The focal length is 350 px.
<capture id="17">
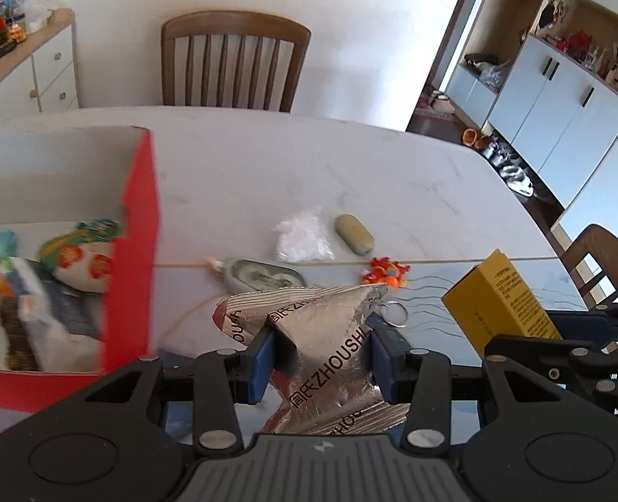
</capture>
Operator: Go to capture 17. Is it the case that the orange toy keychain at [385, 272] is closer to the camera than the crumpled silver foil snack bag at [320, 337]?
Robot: No.
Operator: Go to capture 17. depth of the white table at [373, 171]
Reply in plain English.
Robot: 481 mm, roughly.
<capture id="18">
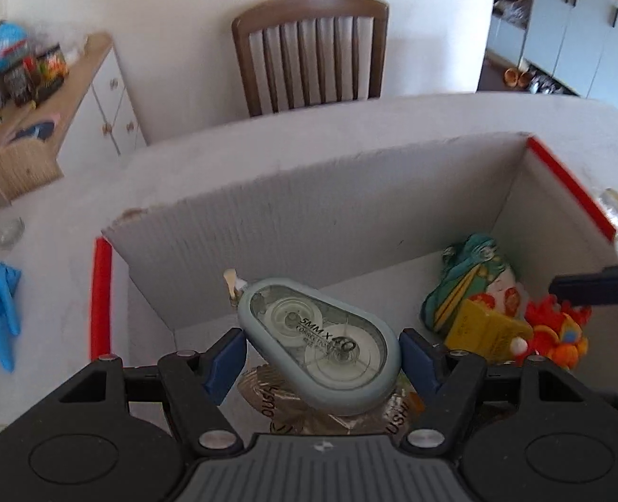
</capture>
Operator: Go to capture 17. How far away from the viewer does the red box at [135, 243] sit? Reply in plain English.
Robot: The camera is 235 mm from the red box at [135, 243].
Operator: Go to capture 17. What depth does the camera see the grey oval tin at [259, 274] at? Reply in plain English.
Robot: I'd estimate 312 mm.
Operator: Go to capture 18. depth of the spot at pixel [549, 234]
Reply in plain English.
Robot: It's roughly 207 mm from the lens.
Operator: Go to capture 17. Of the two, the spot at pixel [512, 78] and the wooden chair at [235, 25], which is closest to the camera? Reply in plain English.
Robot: The wooden chair at [235, 25], I think.
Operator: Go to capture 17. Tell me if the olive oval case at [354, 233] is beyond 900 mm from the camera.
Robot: No.
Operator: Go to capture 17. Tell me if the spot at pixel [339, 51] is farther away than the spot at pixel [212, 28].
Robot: Yes.
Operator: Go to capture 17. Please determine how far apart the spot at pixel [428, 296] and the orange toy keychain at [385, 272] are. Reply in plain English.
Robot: The distance is about 56 mm.
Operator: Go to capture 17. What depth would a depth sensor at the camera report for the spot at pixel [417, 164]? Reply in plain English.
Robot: Depth: 522 mm.
